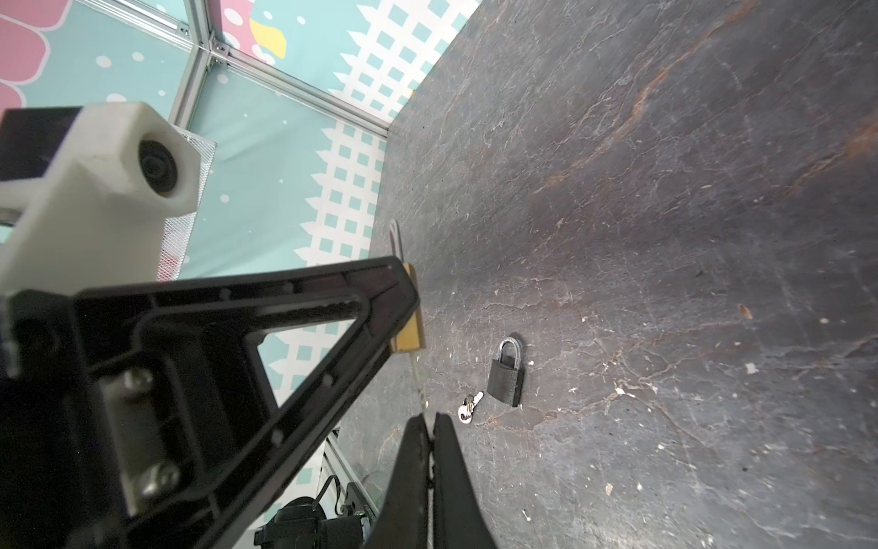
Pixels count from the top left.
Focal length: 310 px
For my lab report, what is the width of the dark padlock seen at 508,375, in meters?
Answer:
approximately 0.030 meters
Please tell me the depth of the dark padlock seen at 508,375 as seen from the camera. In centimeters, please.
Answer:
approximately 26.1 centimeters
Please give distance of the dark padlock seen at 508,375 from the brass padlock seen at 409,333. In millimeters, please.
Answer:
approximately 199 millimeters
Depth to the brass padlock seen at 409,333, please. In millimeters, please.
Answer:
approximately 90 millimeters
